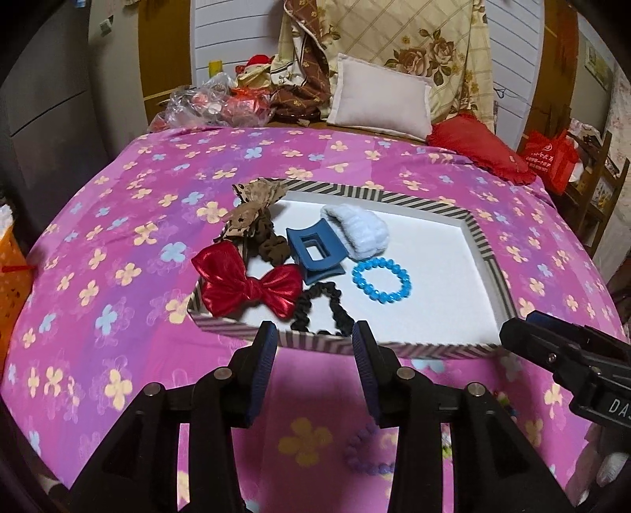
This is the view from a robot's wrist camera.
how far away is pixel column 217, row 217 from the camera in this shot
32.1 cm from the camera.
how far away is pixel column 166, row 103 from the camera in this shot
68.9 cm from the camera.
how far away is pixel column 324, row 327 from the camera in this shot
22.1 cm from the camera.
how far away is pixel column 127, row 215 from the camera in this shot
32.6 cm from the camera.
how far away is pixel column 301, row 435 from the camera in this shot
15.5 cm from the camera.
